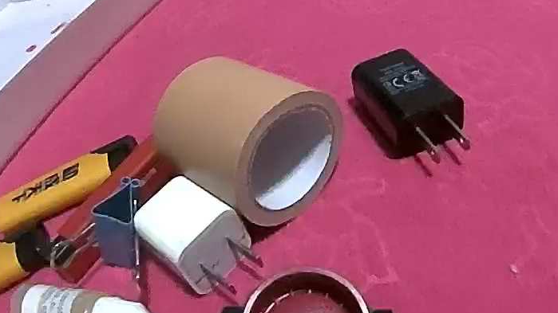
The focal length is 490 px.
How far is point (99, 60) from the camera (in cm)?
29.6
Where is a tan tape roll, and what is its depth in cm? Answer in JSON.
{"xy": [243, 132], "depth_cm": 14.4}
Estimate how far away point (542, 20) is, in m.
0.233
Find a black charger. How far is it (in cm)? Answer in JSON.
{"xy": [412, 107], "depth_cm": 17.5}
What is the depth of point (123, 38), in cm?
31.1
